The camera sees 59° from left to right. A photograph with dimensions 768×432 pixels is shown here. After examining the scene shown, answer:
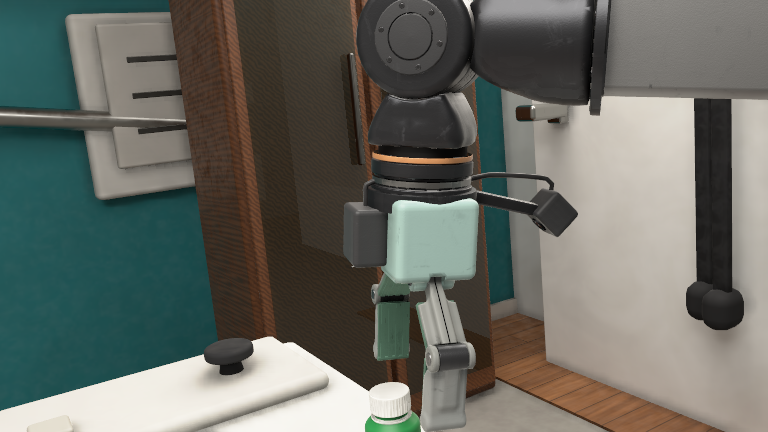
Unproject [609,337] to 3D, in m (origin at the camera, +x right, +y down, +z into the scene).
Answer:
(0.833, 0.449, 2.503)

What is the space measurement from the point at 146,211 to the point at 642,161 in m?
1.743

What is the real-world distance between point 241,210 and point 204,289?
0.698 m

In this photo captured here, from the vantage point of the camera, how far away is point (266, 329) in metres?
2.090

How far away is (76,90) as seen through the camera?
230.8 centimetres

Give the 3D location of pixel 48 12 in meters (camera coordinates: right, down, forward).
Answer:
(-1.109, -0.673, 2.241)

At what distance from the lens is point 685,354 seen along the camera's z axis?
87.86 inches

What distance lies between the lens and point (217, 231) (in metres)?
2.274

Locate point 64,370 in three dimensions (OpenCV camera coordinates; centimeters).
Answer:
(-112.2, 54.2, 238.0)

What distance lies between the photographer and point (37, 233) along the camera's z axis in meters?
2.292

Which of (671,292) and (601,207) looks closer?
(671,292)

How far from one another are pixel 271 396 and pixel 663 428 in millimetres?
1918

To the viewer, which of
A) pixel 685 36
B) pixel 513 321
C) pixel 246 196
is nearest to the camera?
pixel 685 36

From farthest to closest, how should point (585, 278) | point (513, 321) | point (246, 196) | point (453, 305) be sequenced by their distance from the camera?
1. point (513, 321)
2. point (585, 278)
3. point (246, 196)
4. point (453, 305)

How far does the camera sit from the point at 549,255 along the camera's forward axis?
2700mm

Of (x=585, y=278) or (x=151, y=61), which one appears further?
(x=585, y=278)

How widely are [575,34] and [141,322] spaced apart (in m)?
2.417

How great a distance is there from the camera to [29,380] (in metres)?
2.325

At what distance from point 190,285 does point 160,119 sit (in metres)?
0.642

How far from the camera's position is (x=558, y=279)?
8.793ft

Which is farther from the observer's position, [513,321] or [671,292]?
[513,321]

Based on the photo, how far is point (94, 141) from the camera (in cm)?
228.0

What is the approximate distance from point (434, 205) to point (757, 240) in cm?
187.8
